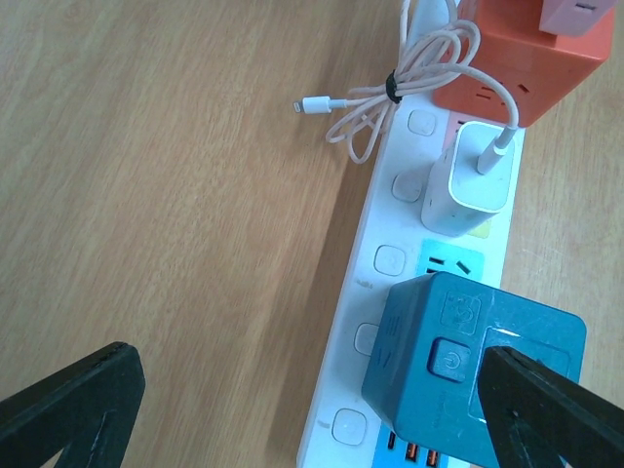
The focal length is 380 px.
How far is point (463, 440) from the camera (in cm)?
12.3
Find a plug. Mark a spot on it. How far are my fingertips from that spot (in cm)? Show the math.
Where the fingertips would meet: at (311, 366), depth ~ 9.5 cm
Plug: at (469, 185), depth ~ 16.4 cm
Ahead = object depth - fingertip depth = 16.4 - 9.5 = 6.9 cm
Right of the fingertips ~ 6.9 cm
Down from the fingertips ~ -5.3 cm
Distance = sqrt(ahead**2 + right**2 + down**2) = sqrt(6.9**2 + 6.9**2 + (-5.3)**2) = 11.1 cm
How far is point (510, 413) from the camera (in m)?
0.08
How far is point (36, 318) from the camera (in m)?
0.22
